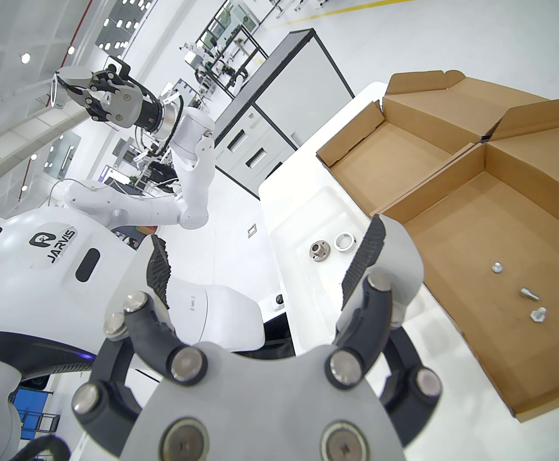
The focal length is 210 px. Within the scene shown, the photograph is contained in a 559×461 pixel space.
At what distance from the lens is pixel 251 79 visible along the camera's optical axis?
1086 millimetres

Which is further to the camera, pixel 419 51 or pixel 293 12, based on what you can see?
pixel 293 12

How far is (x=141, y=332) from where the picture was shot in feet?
0.212

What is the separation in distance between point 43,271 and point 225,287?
15.28 inches

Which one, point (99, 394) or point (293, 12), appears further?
point (293, 12)

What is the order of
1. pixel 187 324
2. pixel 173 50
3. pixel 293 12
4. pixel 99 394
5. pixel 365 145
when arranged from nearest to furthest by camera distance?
pixel 99 394
pixel 187 324
pixel 365 145
pixel 293 12
pixel 173 50

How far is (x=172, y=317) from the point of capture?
0.441 metres

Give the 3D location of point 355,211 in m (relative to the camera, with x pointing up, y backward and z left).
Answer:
(0.027, -0.465, -0.204)

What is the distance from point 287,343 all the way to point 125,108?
37.91 inches

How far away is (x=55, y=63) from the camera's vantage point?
4.315m

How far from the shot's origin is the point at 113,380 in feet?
0.203

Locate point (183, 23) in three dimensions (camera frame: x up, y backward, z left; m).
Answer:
(4.363, -4.315, 1.747)

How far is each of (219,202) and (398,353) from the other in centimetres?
360.1

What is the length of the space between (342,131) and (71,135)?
270.95 inches

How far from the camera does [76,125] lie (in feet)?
15.880

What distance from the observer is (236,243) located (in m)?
2.479

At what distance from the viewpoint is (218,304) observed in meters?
0.537

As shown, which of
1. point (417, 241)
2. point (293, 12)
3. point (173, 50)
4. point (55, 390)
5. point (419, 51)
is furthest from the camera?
point (173, 50)

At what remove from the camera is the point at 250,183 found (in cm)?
118.3

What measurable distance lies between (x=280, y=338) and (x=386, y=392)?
0.988 meters

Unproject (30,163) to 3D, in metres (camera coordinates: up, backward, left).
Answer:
(1.435, -4.746, 5.565)

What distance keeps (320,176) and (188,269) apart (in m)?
2.937

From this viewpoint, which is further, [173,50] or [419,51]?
[173,50]
